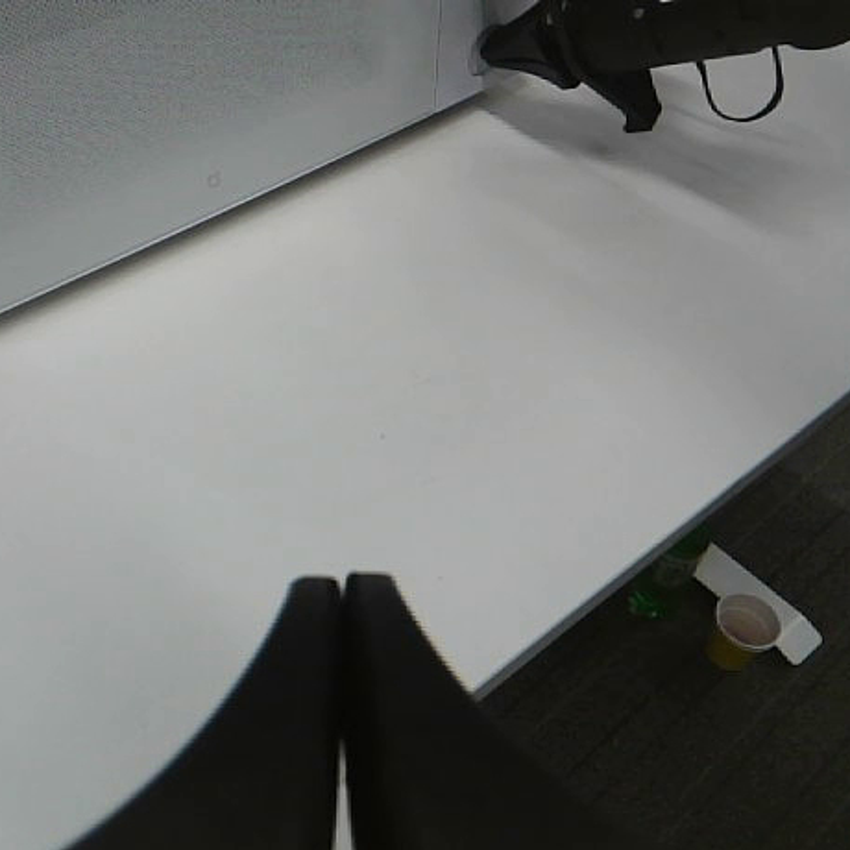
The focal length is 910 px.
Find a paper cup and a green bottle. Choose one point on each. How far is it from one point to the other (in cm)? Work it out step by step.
Paper cup: at (745, 632), depth: about 115.6 cm
Green bottle: at (656, 592), depth: about 120.2 cm
Gap in the image plane: about 10.3 cm
Depth gap = 120.2 - 115.6 = 4.6 cm
Straight-line distance = sqrt(gap in the image plane^2 + depth gap^2) = sqrt(10.3^2 + 4.6^2) = 11.3 cm
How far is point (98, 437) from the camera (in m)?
0.468
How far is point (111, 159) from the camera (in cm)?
49.9
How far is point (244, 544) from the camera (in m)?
0.423
